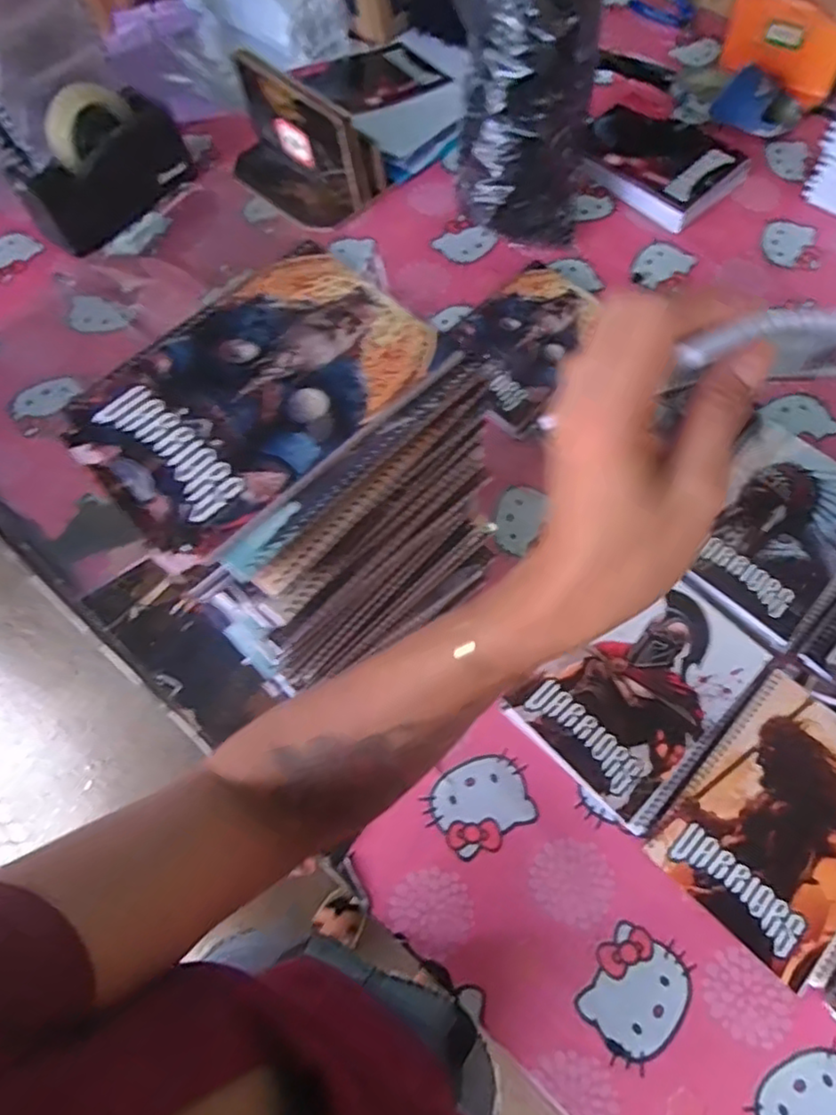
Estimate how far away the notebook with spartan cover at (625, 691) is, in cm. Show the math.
Endpoints: (571, 774), (737, 625)
Actual size ≈ 19.7 cm
Apparent size = √((737 − 571)² + (774 − 625)²) = 223 px
Focal length ≈ 650 px
Depth = focal length × actual size ÷ apparent size = 650 × 19.7 ÷ 223 = 57.4 cm
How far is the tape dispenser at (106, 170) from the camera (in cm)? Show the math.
Endpoints: (30, 215), (162, 106)
Actual size ≈ 20.6 cm
Apparent size = √((162 − 30)² + (215 − 106)²) = 171 px
Depth = focal length × actual size ÷ apparent size = 650 × 20.6 ÷ 171 = 78.3 cm
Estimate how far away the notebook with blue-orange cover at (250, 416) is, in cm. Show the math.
Endpoints: (111, 497), (384, 292)
Actual size ≈ 20.8 cm
Apparent size = √((384 − 111)² + (497 − 292)²) = 341 px
Depth = focal length × actual size ÷ apparent size = 650 × 20.8 ÷ 341 = 39.6 cm
